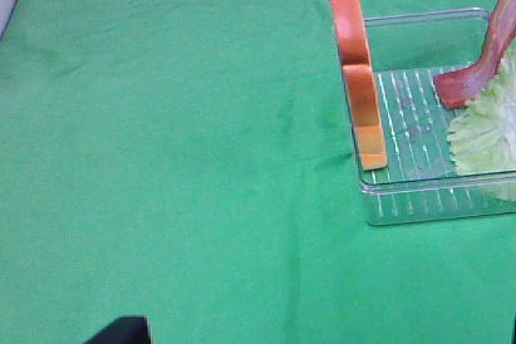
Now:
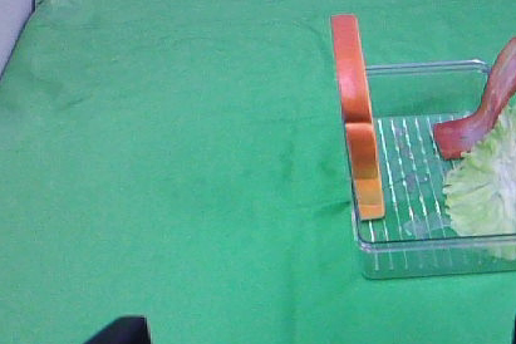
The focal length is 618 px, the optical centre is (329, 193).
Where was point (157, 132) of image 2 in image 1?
[154, 95]
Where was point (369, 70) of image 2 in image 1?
[367, 21]
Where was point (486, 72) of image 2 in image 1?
[486, 18]
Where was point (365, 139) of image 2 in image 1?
[364, 82]
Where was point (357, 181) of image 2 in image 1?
[357, 128]
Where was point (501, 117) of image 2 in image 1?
[503, 61]
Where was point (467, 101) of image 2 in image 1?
[468, 51]
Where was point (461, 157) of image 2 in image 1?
[465, 106]
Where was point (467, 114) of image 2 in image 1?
[469, 64]
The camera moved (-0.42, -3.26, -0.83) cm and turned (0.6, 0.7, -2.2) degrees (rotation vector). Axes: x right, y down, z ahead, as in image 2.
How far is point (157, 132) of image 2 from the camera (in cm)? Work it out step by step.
In image 1: (154, 95)
Lens distortion: small
Without the rotation = (154, 95) rotated by (-0.6, -0.7, 2.2) degrees = (150, 94)
Parallax in y = 94 - 132 = -38 px
Pixels from centre = 94 - 193 = -99 px
Depth = (focal length * move down - pixels from centre * move ahead) / parallax = (618 * (-3.26) - (-99) * (-0.83)) / (-38) = (-2014.68 - 82.17) / (-38) = -2096.85 / (-38) = 55.2 cm
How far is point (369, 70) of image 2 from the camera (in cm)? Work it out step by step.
In image 1: (367, 21)
Lens distortion: small
Without the rotation = (367, 21) rotated by (-0.6, -0.7, 2.2) degrees = (366, 30)
Parallax in y = 30 - 70 = -40 px
Pixels from centre = 30 - 193 = -163 px
Depth = (focal length * move down - pixels from centre * move ahead) / parallax = (618 * (-3.26) - (-163) * (-0.83)) / (-40) = (-2014.68 - 135.29) / (-40) = -2149.97 / (-40) = 53.7 cm
